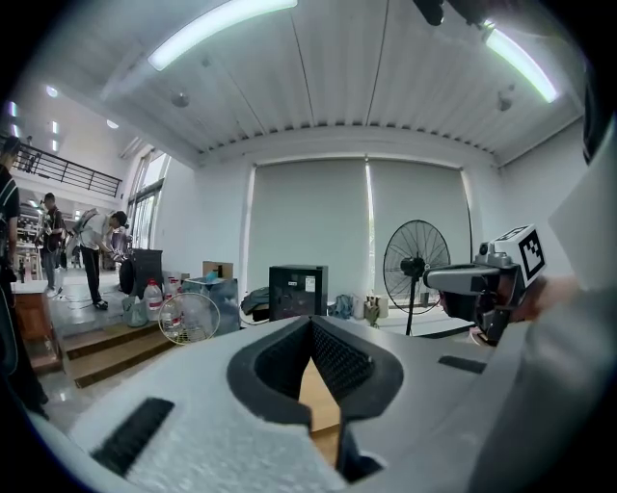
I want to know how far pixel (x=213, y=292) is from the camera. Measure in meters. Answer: approximately 1.37 meters
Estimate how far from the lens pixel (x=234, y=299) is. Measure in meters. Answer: approximately 1.73 meters
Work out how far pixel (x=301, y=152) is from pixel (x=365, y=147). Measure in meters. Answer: approximately 0.93 meters
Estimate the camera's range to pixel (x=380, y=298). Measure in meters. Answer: approximately 1.58 meters
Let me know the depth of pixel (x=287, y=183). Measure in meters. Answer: approximately 2.08 meters
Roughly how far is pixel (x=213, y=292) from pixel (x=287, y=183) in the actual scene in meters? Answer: approximately 1.76 meters
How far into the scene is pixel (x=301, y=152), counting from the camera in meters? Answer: approximately 1.91 meters
